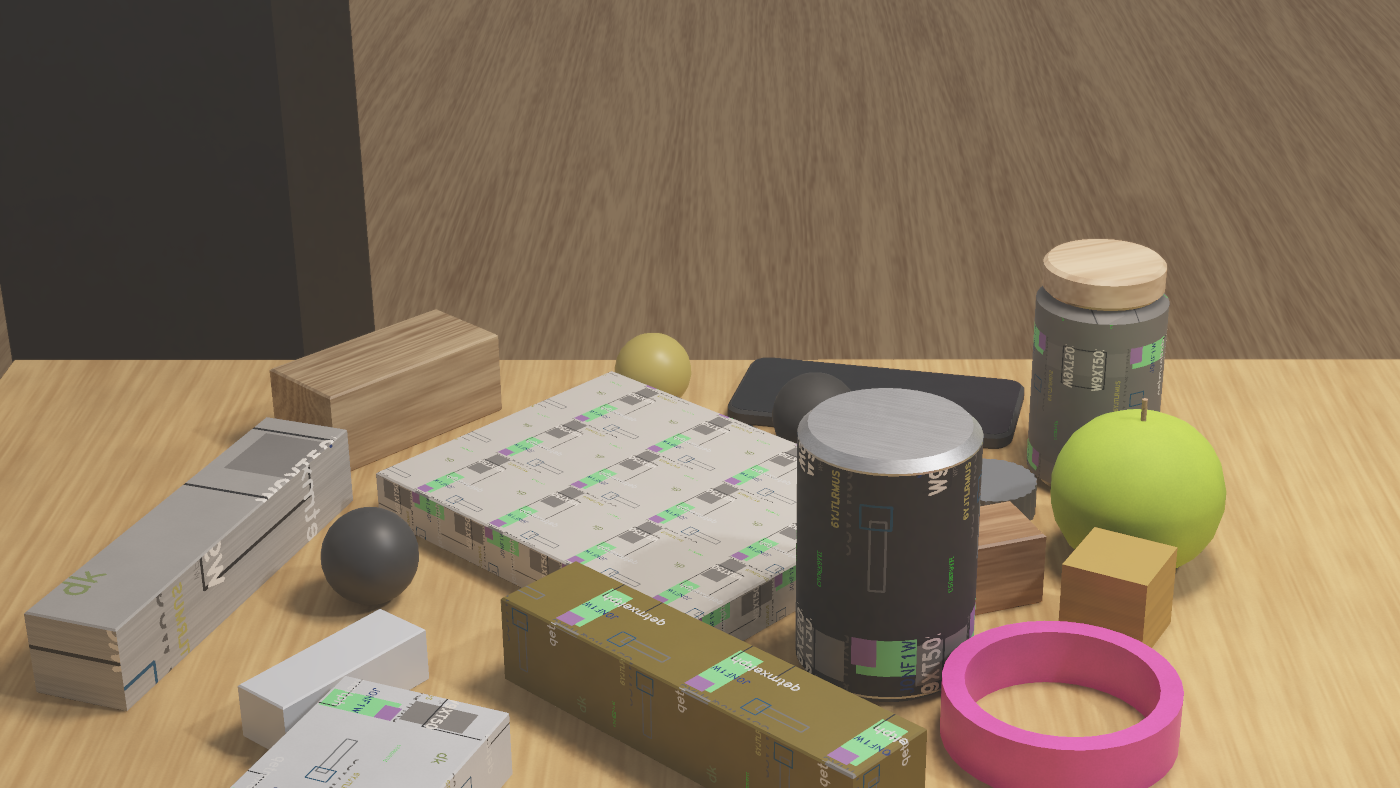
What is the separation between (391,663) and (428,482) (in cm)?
14.6

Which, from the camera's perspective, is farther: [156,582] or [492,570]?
[492,570]

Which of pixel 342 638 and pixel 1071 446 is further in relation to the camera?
pixel 1071 446

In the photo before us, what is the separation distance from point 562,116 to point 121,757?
10.001 ft

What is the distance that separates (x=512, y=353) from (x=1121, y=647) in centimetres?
209.0

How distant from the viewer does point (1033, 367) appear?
1.052 meters

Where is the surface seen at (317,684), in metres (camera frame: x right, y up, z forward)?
(-0.150, -0.114, 0.868)

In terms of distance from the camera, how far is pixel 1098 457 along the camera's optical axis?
3.146 ft

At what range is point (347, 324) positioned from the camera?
2456mm

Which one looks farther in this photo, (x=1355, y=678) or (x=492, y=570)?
(x=492, y=570)

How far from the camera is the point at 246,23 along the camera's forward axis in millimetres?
2079

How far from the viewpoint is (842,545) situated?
869 millimetres

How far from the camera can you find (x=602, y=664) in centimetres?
86.4

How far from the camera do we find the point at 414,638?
2.959 ft

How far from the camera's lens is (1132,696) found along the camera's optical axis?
2.922 ft

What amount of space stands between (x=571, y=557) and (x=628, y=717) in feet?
0.373

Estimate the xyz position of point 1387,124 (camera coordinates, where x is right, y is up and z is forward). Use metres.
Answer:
(1.170, 0.459, 3.761)

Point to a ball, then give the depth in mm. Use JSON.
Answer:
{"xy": [369, 555], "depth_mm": 947}
